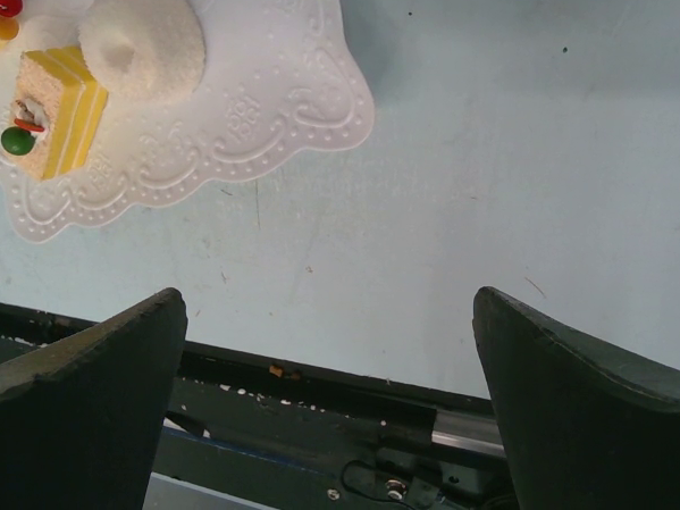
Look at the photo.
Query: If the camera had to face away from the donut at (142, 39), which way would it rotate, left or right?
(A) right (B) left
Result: A
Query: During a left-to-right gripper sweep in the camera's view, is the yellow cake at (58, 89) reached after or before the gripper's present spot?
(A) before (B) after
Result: A
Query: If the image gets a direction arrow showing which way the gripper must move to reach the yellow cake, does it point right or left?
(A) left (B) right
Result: A
